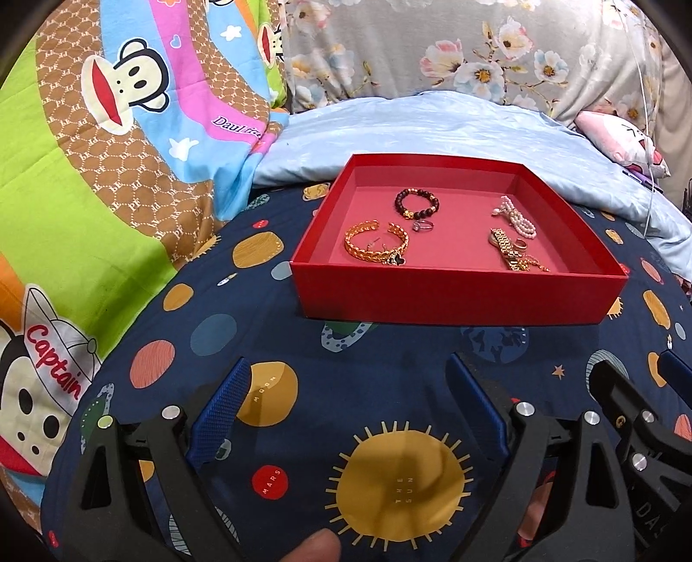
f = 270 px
Input: What's the distance from my viewpoint to point x=253, y=199? No need to be exact.
Output: 382 millimetres
Input: Estimate the camera's range to point x=490, y=486. No need to be exact.
Output: 86 millimetres
Input: Please tell me the depth of the navy planet-print cloth at pixel x=302, y=346 as seen from the camera. No need to be exact.
Output: 169 millimetres
